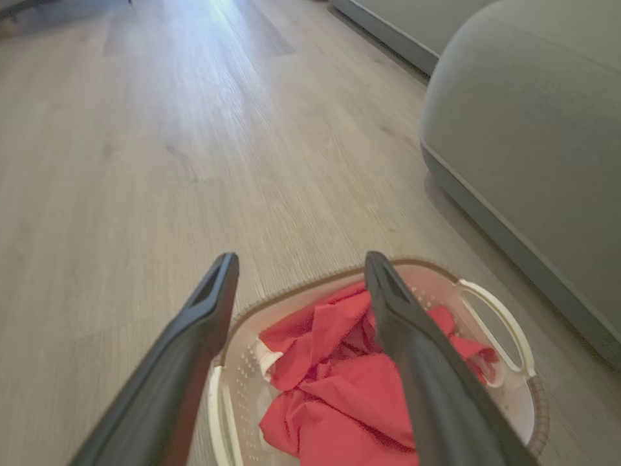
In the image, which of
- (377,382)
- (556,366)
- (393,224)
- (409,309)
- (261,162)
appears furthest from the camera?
(261,162)

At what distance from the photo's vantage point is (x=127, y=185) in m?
0.732

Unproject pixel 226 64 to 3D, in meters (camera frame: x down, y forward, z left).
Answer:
(-0.619, 1.126, 0.311)

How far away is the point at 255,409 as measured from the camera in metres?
0.371

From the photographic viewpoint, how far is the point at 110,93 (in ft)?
3.366

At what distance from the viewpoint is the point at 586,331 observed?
0.403 m

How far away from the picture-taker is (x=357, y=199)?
2.204ft

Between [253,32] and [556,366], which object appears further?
[253,32]

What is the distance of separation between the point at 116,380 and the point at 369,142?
709 mm

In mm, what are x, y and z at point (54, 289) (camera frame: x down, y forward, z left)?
(104, 564, 467)

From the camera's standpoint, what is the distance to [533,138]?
38.1 cm

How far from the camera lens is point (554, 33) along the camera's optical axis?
358 millimetres

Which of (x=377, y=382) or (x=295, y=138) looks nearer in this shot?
(x=377, y=382)

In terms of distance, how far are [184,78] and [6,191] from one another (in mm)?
624

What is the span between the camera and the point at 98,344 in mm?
498

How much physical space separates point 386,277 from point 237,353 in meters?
0.300

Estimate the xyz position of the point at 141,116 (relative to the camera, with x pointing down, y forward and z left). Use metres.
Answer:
(-0.351, 0.923, 0.508)

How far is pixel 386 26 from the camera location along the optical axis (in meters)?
1.019

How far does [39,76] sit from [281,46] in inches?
36.95

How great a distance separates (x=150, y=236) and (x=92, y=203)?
194mm

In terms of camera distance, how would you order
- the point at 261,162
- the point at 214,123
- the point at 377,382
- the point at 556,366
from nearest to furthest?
the point at 377,382 < the point at 556,366 < the point at 261,162 < the point at 214,123

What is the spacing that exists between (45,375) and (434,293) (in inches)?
22.94

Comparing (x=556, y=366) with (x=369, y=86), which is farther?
(x=369, y=86)
